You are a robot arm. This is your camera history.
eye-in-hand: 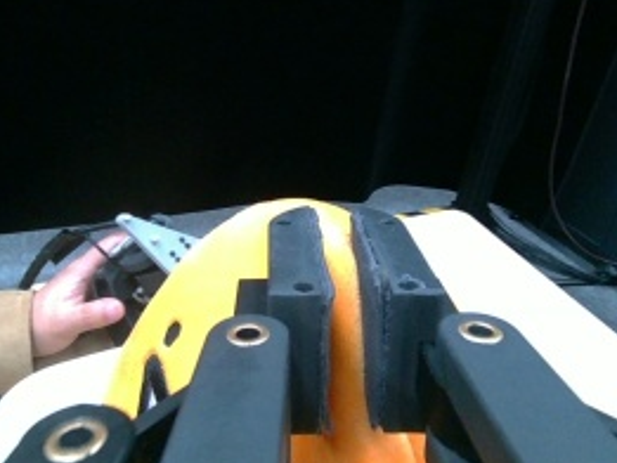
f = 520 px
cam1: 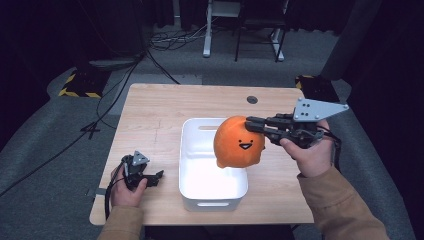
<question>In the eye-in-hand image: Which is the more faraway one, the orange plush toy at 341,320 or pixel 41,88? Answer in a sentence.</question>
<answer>The farther one is pixel 41,88.</answer>
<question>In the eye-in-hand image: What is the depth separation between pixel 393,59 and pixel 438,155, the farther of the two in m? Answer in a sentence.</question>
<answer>The gap is 0.3 metres.</answer>
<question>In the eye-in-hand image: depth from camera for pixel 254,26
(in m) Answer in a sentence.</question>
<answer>Its depth is about 1.3 metres.</answer>
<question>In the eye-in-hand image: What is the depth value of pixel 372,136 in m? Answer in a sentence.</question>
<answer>That's 1.6 metres.</answer>
